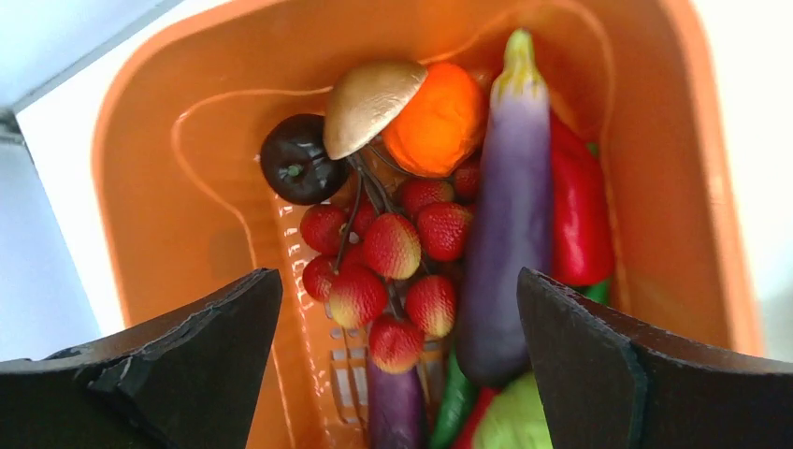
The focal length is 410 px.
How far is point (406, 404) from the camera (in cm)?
28.1
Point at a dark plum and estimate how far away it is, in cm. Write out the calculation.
Pixel: (295, 159)
Edge pixels: (280, 122), (322, 201)
Size in pixels = sqrt((322 - 280)^2 + (201 - 122)^2) = 89 px
True size ≈ 5.9 cm
Depth = focal length * true size / size in pixels = 410 * 5.9 / 89 = 27.2 cm
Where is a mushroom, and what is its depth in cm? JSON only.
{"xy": [369, 94], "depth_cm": 21.6}
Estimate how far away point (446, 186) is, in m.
0.276
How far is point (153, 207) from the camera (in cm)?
22.9
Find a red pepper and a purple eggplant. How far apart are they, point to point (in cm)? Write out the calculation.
Red pepper: pixel (580, 206), depth ≈ 23.2 cm
Purple eggplant: pixel (510, 215), depth ≈ 21.3 cm
Gap across the image ≈ 4.6 cm
Depth gap = 23.2 - 21.3 = 1.9 cm
Total distance = sqrt(gap across the image^2 + depth gap^2) = sqrt(4.6^2 + 1.9^2) = 5.0 cm
